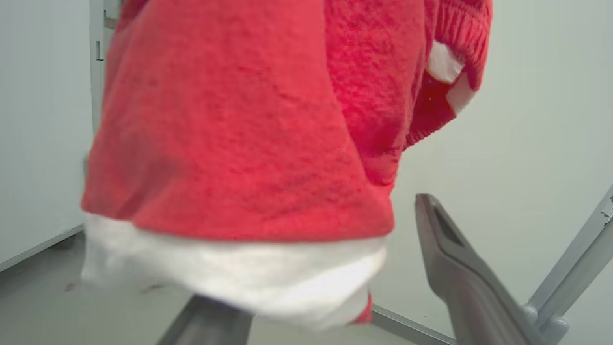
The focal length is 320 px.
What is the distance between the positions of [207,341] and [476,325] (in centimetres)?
5.4

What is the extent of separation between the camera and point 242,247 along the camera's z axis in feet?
0.24

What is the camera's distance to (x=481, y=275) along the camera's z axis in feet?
0.22

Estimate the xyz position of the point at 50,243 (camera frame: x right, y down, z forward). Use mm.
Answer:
(-518, 145, 681)

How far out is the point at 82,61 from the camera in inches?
23.65

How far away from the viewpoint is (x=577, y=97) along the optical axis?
46.1cm

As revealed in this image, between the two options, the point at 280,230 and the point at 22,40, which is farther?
the point at 22,40

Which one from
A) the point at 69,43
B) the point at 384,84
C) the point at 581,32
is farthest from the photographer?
the point at 69,43

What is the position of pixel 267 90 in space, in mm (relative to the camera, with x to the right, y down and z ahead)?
(-9, -19, 77)

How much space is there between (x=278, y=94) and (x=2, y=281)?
0.88 meters

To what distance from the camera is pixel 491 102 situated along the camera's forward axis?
0.51m

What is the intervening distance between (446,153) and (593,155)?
0.786 ft

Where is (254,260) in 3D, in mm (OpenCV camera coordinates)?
(-12, 20, 75)

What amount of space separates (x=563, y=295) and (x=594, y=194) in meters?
0.21

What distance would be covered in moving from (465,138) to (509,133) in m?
0.07

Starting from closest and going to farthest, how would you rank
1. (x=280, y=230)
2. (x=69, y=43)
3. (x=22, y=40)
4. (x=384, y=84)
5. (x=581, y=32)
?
(x=280, y=230) < (x=384, y=84) < (x=581, y=32) < (x=22, y=40) < (x=69, y=43)

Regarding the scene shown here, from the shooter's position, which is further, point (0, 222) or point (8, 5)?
point (0, 222)

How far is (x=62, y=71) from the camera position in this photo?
0.57 meters

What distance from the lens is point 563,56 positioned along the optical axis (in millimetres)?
451

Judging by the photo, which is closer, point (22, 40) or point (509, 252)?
point (22, 40)

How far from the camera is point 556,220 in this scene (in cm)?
52.9

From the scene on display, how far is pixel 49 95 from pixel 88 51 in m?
0.10

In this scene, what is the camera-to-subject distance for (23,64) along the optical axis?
515mm
